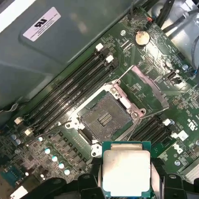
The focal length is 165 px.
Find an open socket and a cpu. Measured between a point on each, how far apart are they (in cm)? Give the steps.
Open socket: at (105, 118), depth ≈ 23.8 cm
Cpu: at (126, 167), depth ≈ 14.3 cm
Difference in the image plane ≈ 4.2 cm
Depth difference = 23.8 - 14.3 = 9.5 cm
Distance = √(difference in the image plane² + depth difference²) = √(4.2² + 9.5²) = 10.4 cm
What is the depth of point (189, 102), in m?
0.240
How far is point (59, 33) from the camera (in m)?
0.148
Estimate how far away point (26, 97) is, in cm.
22.8
